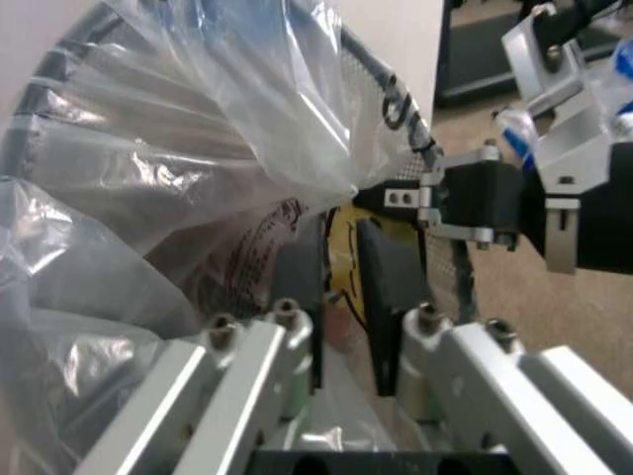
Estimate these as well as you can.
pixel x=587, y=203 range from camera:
154 millimetres.
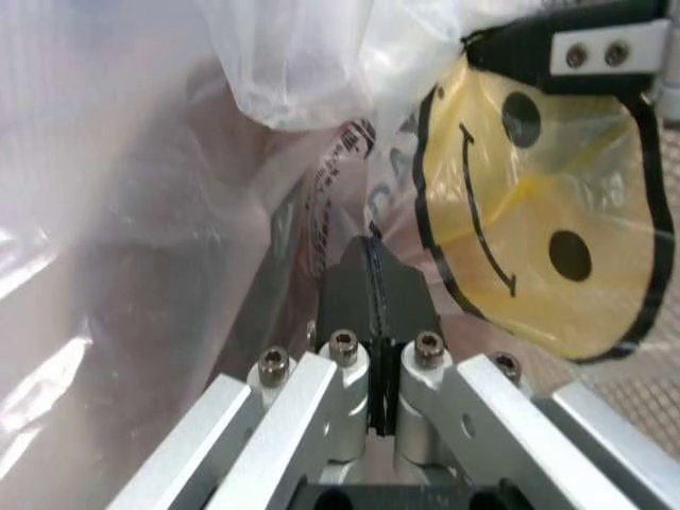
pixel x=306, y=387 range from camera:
74 millimetres.
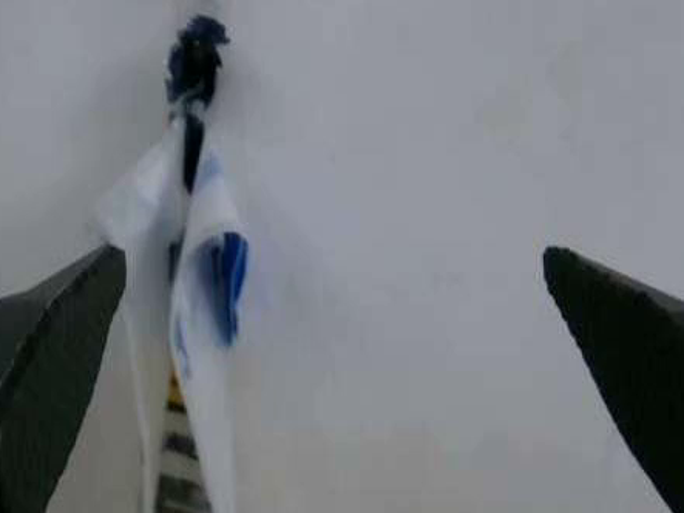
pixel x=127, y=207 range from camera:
361 millimetres.
